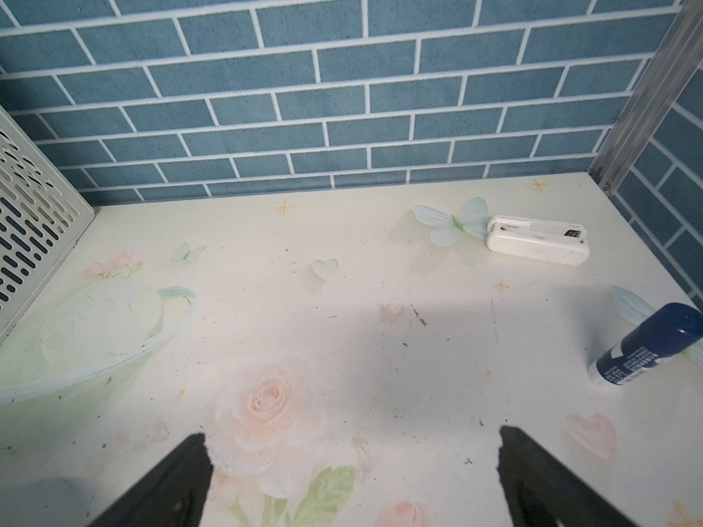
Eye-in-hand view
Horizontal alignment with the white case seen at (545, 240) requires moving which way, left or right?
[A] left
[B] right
[B]
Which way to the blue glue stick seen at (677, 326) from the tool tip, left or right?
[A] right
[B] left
[A]
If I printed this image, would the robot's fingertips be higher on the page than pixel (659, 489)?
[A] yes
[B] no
[A]
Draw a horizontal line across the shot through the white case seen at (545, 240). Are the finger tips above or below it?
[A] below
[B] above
[A]
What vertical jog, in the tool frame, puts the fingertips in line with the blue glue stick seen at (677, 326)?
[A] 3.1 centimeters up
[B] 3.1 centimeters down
[B]
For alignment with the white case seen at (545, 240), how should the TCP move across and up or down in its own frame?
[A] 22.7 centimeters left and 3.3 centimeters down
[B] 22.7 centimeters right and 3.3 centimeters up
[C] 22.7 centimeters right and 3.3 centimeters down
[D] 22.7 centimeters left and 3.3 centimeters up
[C]
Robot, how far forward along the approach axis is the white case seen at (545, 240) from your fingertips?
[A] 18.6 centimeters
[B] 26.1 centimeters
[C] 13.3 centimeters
[B]
